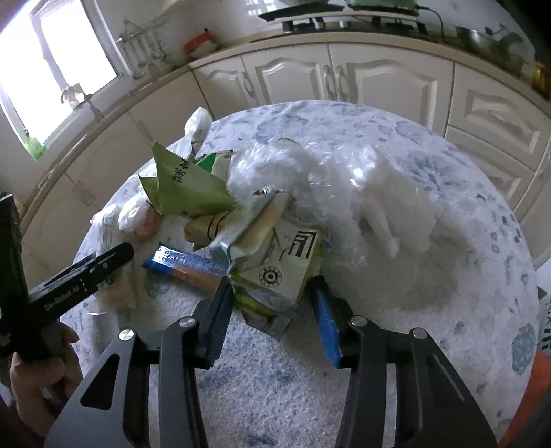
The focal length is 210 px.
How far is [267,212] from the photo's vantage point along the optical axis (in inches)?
4.17

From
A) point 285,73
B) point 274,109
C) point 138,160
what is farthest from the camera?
point 138,160

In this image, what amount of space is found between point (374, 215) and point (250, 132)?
210mm

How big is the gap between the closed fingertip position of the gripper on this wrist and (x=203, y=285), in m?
0.05

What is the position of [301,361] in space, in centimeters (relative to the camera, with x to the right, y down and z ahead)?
(1.8, 7.6, 10.2)

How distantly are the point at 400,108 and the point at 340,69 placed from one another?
9.09 inches

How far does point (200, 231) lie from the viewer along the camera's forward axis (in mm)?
143

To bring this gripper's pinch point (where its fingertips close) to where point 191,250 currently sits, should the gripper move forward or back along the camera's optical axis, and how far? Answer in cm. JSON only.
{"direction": "forward", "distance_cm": 4.1}

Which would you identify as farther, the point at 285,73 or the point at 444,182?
the point at 285,73

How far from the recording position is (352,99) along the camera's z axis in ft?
1.97

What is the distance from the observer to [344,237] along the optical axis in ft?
0.35

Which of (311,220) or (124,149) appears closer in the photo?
(311,220)

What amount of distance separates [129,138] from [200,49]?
92.1 centimetres

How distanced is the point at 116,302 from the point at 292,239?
16.2 centimetres

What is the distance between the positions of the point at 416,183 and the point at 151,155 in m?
1.15

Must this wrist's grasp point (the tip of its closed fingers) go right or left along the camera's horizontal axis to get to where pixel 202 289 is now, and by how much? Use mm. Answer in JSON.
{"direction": "left", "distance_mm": 50}

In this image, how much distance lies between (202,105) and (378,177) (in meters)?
1.24

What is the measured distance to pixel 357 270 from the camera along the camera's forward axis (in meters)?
0.12

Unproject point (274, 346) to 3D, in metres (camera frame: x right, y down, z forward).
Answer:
(0.003, 0.070, 0.111)

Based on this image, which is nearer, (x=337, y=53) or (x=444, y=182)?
(x=444, y=182)

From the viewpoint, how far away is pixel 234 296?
10.7 cm

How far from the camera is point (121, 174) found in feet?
2.80

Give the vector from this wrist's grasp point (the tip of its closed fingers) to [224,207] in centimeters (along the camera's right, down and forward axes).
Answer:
(-3.1, -4.9, 0.4)

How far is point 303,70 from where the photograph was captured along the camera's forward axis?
611 mm

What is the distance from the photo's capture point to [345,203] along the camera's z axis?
104 mm

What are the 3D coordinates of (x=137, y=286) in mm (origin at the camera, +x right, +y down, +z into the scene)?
(-122, 55, 164)

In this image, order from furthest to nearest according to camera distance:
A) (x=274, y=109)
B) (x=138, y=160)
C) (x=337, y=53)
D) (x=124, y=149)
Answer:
(x=138, y=160), (x=124, y=149), (x=337, y=53), (x=274, y=109)
